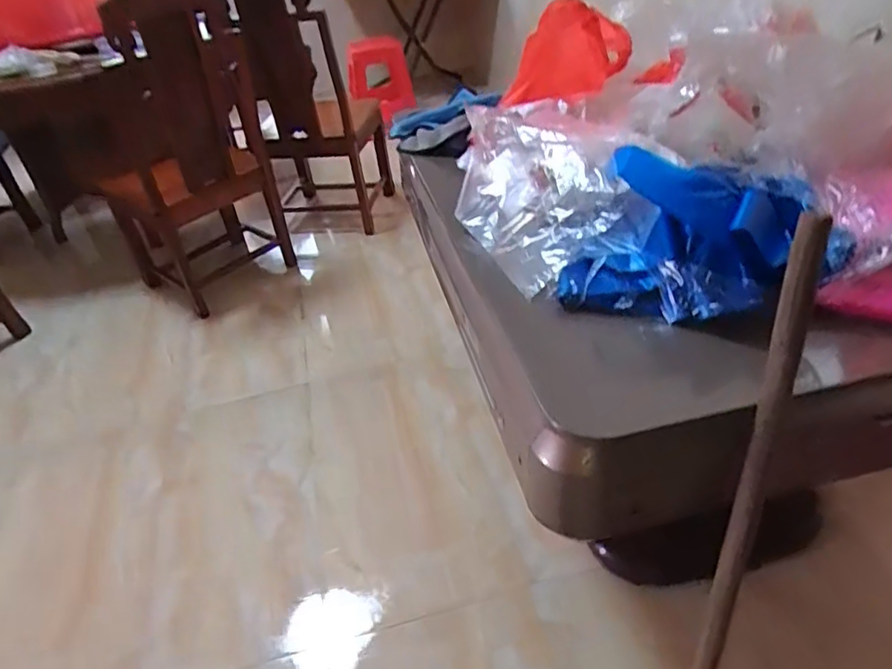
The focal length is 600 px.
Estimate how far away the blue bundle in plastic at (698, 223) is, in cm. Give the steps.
Endpoints: (607, 167), (807, 208)
Physical size ≈ 22.1 cm
Size in the image = sqrt((807 - 607)^2 + (208 - 167)^2) = 204 px
Depth = focal length * physical size / size in the image = 600 * 22.1 / 204 = 65.0 cm
